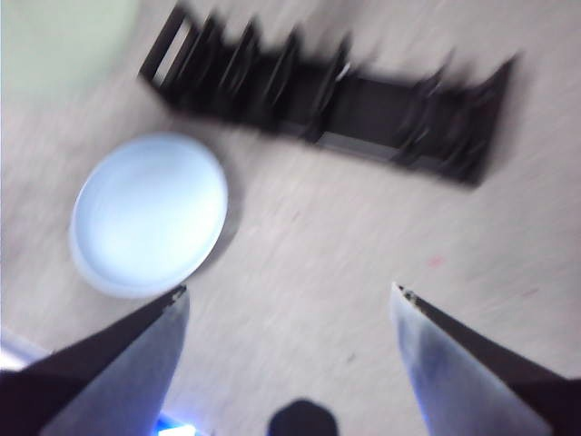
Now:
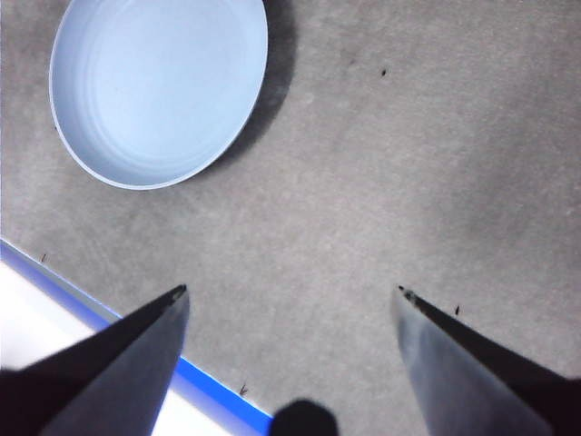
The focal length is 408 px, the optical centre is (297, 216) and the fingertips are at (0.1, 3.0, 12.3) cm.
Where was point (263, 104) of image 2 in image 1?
[223, 235]
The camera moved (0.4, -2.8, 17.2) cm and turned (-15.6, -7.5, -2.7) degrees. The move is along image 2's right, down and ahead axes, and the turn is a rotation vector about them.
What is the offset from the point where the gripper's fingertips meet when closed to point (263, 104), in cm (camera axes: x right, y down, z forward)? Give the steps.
Same point in image 1: (223, 235)
Lens distortion: small
Corrected for the turn = (223, 235) rotated by (15.6, 7.5, 2.7) degrees = (278, 120)
Disparity in y = 120 - 104 = 16 px
Pixels from centre = 120 - 216 = -96 px
Depth = (focal length * move down - pixels from centre * move ahead) / disparity = (408 * (-2.8) - (-96) * 17.2) / 16 = (-1142.4 - (-1651.2)) / 16 = 508.8 / 16 = 31.8 cm
Right of the camera = (x - centre x) * depth / focal length = (263 - 297) * 31.8 / 408 = -2.6 cm
Down from the camera = (y - centre y) * depth / focal length = (104 - 216) * 31.8 / 408 = -8.7 cm
Offset = (right, down, depth) - fingertips = (-2.6, -8.7, 31.8) - (0.1, 3.0, 12.3) = (-2.7, -11.7, 19.5) cm
Between the fingers? no
